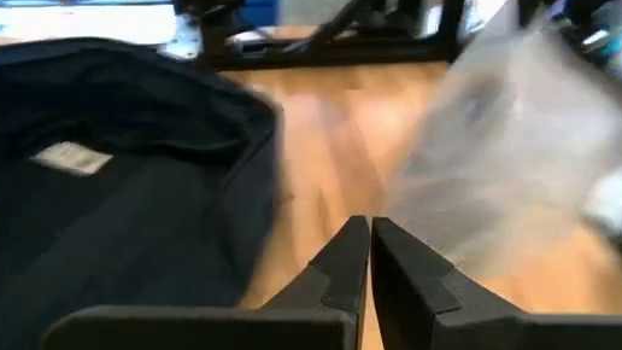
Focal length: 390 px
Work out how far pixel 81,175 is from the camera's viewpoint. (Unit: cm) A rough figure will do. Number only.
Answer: 42
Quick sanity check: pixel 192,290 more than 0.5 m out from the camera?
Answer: Nope
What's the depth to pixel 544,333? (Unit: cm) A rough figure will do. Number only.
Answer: 3
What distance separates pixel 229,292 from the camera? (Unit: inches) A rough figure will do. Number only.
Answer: 11
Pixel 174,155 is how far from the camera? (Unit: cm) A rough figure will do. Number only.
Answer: 43
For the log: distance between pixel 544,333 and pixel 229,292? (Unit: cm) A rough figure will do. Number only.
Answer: 27
